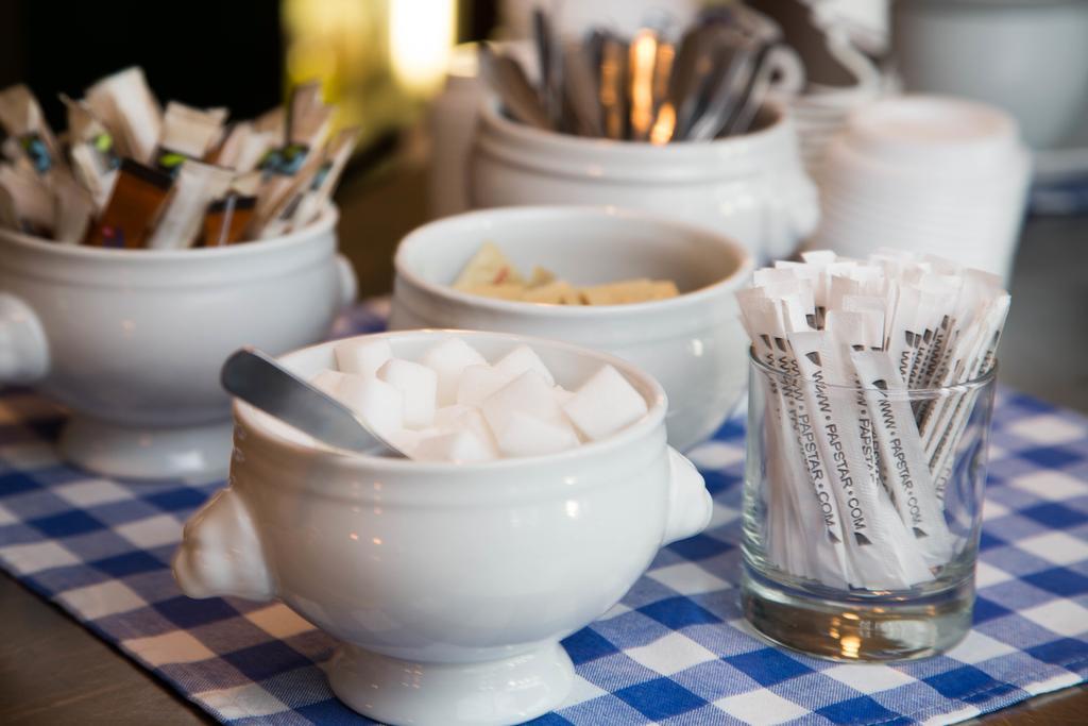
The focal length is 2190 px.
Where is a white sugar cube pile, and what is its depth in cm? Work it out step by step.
Pixel: (474, 400)
Opposite edges: (311, 380), (641, 416)
Span in the image = sqrt((641 - 311)^2 + (416 - 380)^2) = 332 px
Real span ≈ 8.9 cm
Distance = focal length * real span / span in the image = 2190 * 8.9 / 332 = 58.7 cm
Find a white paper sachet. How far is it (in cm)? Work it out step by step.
Pixel: (855, 483)
Opposite edges: (801, 334), (897, 589)
Span in the image = sqrt((897 - 801)^2 + (589 - 334)^2) = 272 px
Real span ≈ 7.7 cm
Distance = focal length * real span / span in the image = 2190 * 7.7 / 272 = 62.0 cm
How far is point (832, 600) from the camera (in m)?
0.630
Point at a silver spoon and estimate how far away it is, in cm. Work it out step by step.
Pixel: (299, 403)
Opposite edges: (226, 361), (403, 455)
Span in the image = sqrt((403 - 226)^2 + (455 - 361)^2) = 200 px
Real span ≈ 5.1 cm
Distance = focal length * real span / span in the image = 2190 * 5.1 / 200 = 55.8 cm
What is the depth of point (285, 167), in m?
0.758
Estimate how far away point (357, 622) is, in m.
0.573
